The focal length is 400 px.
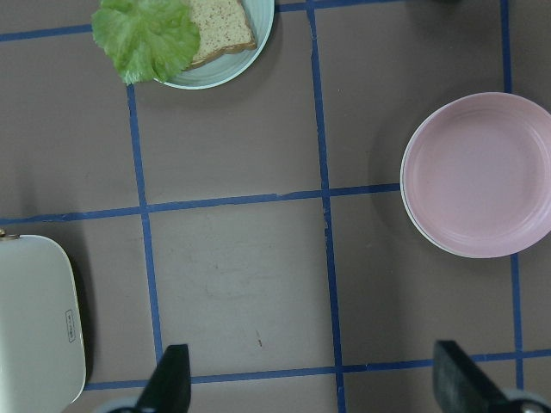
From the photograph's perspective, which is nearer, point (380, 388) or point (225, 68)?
point (225, 68)

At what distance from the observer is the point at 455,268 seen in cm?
52.9

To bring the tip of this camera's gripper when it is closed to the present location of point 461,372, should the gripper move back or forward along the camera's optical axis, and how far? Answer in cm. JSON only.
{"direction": "back", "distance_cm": 3.6}

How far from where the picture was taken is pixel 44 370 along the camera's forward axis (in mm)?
451

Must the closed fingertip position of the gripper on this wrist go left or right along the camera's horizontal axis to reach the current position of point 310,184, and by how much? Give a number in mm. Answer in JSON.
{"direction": "right", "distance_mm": 30}

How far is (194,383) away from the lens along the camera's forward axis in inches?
21.58

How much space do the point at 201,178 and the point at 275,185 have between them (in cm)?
9.7

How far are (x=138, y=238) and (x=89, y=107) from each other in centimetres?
18.5

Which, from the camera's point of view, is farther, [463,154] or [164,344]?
[164,344]

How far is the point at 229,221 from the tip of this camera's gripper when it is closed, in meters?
0.38

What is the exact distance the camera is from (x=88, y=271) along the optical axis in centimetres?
54.1

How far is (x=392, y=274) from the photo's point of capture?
53.2 cm

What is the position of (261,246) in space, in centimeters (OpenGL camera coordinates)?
(-2.2, -5.1, -53.2)

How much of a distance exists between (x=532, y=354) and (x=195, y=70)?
585 mm

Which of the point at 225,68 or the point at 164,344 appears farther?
the point at 164,344

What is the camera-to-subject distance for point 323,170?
52.4cm

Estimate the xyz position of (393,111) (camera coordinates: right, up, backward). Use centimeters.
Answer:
(14.9, 12.5, -51.7)

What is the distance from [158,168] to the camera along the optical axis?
1.734 feet

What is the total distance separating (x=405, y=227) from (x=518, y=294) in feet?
0.58

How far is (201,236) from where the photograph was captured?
0.53 meters

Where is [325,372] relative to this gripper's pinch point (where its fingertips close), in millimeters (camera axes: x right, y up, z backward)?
(53, -167, -382)

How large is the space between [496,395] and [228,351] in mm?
473

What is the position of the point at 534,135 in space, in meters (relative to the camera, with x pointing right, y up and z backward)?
(0.324, 0.092, -0.503)

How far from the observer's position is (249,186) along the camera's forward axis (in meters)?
0.53

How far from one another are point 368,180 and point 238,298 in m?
0.23
